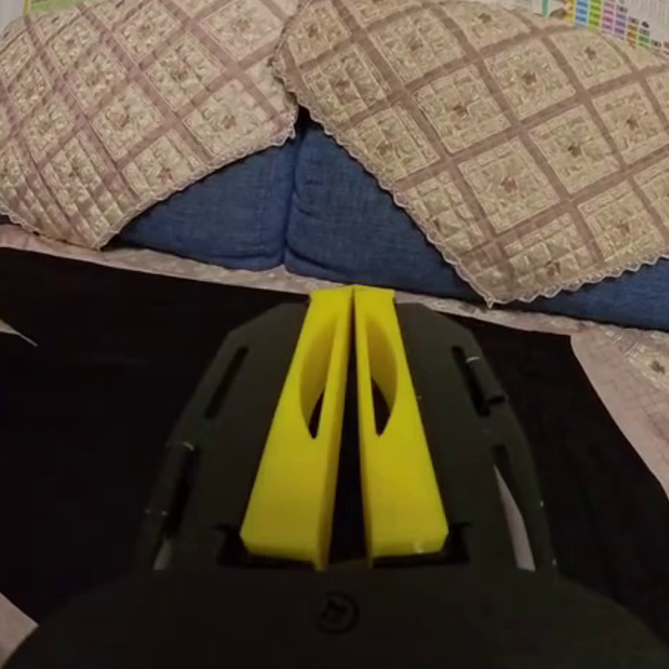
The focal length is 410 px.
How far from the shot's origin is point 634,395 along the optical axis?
0.54 m

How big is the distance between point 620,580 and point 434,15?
1.02 m

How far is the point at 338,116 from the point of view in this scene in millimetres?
792

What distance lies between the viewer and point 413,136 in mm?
743

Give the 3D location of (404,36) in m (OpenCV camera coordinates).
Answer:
(0.141, -0.633, 0.733)

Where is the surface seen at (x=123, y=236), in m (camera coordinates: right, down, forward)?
(-0.492, -0.217, 0.880)

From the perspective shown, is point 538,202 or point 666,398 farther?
point 538,202

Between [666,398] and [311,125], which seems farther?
[311,125]

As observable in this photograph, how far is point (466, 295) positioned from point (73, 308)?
72.3 cm

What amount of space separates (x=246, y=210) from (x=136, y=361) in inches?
17.64

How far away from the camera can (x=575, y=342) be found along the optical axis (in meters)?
0.69

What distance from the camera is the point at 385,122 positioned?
75.8 centimetres

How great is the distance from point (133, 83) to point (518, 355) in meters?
1.01

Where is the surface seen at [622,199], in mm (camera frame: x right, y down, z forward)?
(586, -266, 687)

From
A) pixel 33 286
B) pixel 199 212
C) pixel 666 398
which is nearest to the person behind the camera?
pixel 666 398

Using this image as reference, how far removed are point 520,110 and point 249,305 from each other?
656 millimetres

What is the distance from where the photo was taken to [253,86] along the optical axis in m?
0.81

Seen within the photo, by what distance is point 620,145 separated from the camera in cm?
68.3

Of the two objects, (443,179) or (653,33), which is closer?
(443,179)

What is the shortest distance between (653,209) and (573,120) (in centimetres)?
25.5

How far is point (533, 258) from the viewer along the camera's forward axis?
0.72 m

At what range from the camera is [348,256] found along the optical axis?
2.717ft

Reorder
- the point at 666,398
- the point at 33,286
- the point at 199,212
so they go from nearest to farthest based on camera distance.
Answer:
the point at 666,398, the point at 33,286, the point at 199,212
